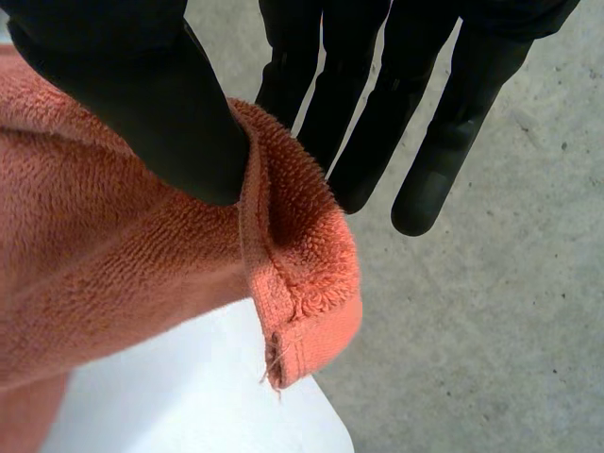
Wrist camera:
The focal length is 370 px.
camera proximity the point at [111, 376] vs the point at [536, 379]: point at [111, 376]
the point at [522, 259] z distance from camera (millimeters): 627
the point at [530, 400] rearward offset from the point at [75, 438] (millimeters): 330
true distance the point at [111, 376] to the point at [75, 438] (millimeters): 67
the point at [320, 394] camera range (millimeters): 726
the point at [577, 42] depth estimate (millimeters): 577
